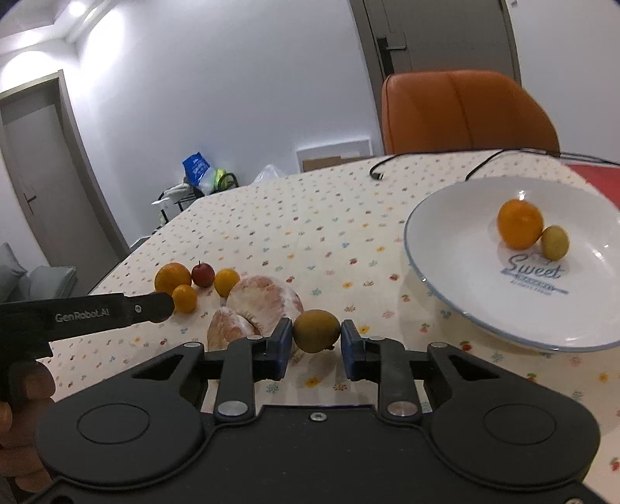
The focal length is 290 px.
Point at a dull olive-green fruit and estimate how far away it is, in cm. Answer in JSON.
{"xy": [315, 328], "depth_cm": 13.3}
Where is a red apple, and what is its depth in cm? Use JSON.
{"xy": [203, 275], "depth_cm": 26.8}
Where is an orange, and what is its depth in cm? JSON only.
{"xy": [519, 219], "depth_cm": 18.1}
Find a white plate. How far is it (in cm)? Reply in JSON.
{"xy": [530, 300], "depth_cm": 15.4}
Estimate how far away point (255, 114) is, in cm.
161.6
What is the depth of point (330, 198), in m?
0.378
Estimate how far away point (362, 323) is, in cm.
18.6
